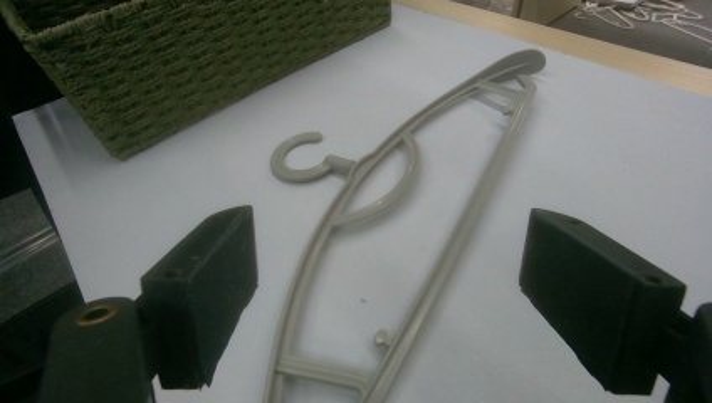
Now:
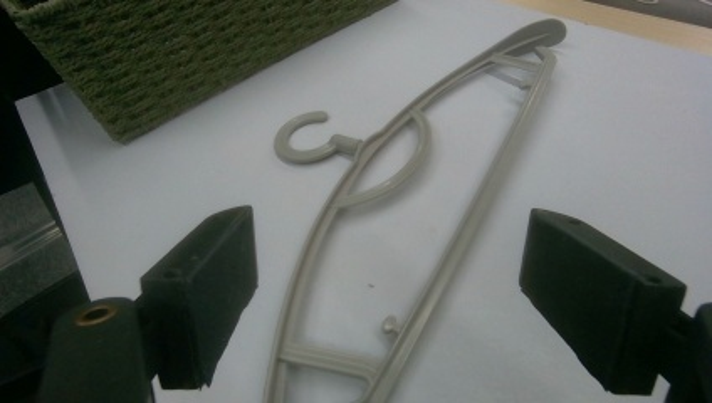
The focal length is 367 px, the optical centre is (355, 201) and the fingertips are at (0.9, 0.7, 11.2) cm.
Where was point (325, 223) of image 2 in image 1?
[320, 240]
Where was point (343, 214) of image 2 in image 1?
[337, 232]
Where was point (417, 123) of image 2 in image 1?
[407, 145]
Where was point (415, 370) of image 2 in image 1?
[405, 380]
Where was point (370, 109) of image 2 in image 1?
[362, 131]
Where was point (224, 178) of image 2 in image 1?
[221, 195]
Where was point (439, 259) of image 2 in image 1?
[428, 275]
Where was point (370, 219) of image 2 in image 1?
[362, 236]
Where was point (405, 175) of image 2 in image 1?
[396, 195]
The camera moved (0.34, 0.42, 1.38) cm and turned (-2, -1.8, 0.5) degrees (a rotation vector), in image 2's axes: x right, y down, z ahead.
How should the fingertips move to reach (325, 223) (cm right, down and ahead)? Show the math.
Match in image 1: (320, 240)
Lens distortion: small
With the camera's turn undone = (320, 240) rotated by (2, 1.8, -0.5) degrees = (332, 227)
Shift in x = 332 - 325 = 7 px, too small to triangulate
Depth ~ 25.0 cm
Right of the camera = (x - centre x) * depth / focal length = (325 - 355) * 25.0 / 367 = -2.0 cm
Down from the camera = (y - centre y) * depth / focal length = (223 - 201) * 25.0 / 367 = 1.5 cm
From the fingertips = (right, down, depth) - fingertips = (-2.0, 1.5, 25.0) - (0.9, 0.7, 11.2) = (-2.9, 0.8, 13.8) cm
Would closing now pinch that exact spot? no
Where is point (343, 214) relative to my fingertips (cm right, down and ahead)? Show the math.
Match in image 1: (337, 232)
Lens distortion: small
With the camera's turn undone = (337, 232) rotated by (2, 1.8, -0.5) degrees = (349, 219)
Shift in x = 349 - 343 = 6 px, too small to triangulate
Depth ~ 25.8 cm
Right of the camera = (x - centre x) * depth / focal length = (343 - 355) * 25.8 / 367 = -0.8 cm
Down from the camera = (y - centre y) * depth / focal length = (214 - 201) * 25.8 / 367 = 0.9 cm
From the fingertips = (right, down, depth) - fingertips = (-0.8, 0.9, 25.8) - (0.9, 0.7, 11.2) = (-1.7, 0.2, 14.6) cm
Would closing now pinch that exact spot? no
